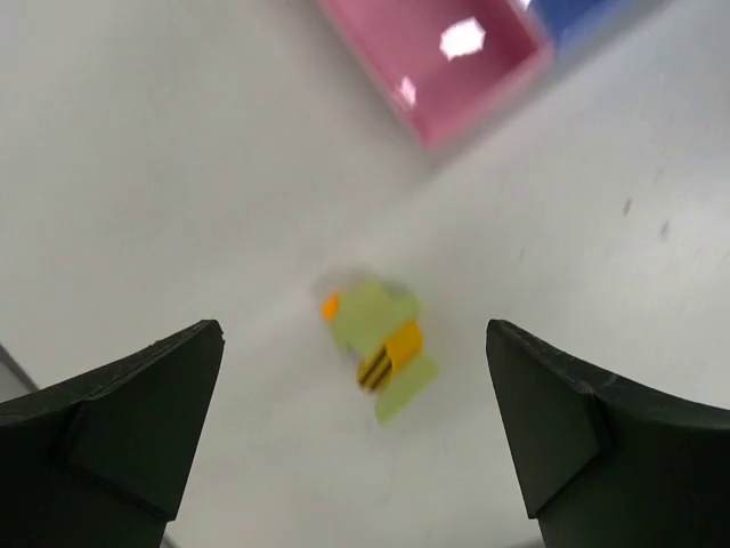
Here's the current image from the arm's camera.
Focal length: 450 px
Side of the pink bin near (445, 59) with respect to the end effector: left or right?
right
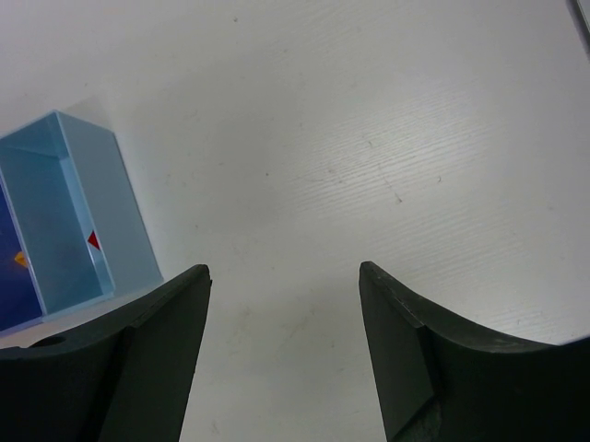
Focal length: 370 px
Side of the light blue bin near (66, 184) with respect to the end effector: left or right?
left
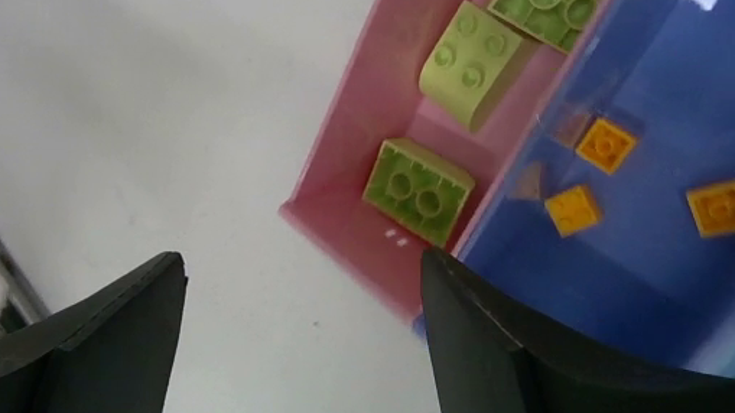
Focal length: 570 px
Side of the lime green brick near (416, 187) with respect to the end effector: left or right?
right
